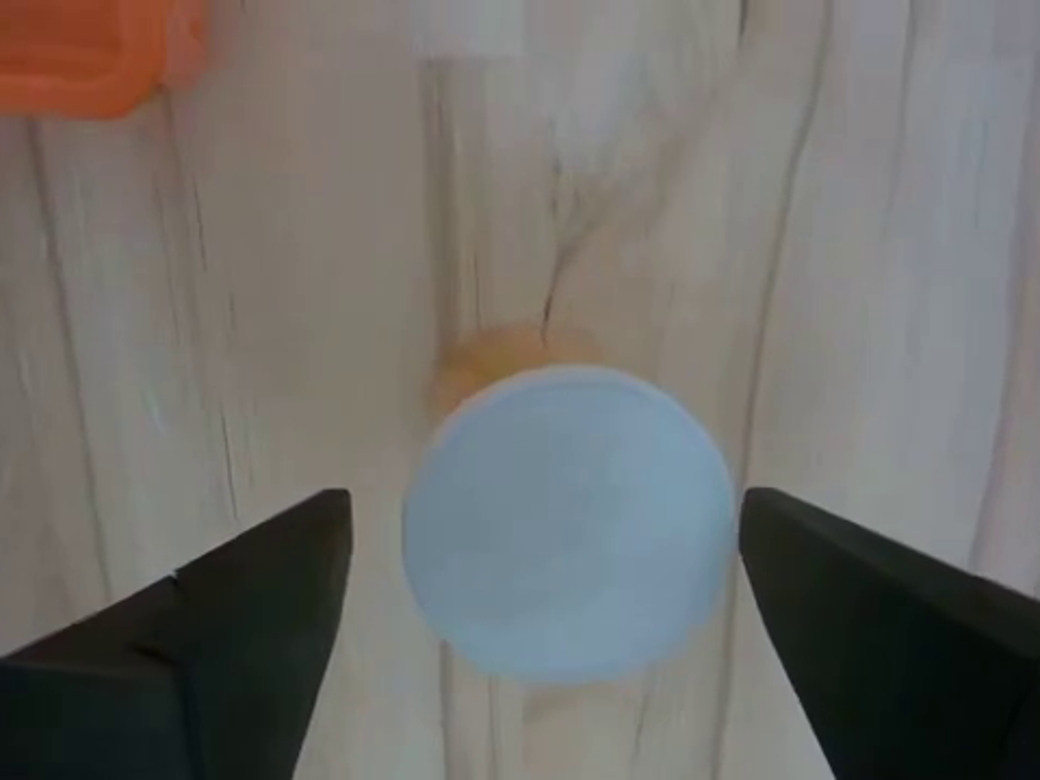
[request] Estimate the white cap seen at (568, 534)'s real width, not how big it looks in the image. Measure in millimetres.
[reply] approximately 43 mm
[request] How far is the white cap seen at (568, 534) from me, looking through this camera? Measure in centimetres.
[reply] approximately 9.2 cm
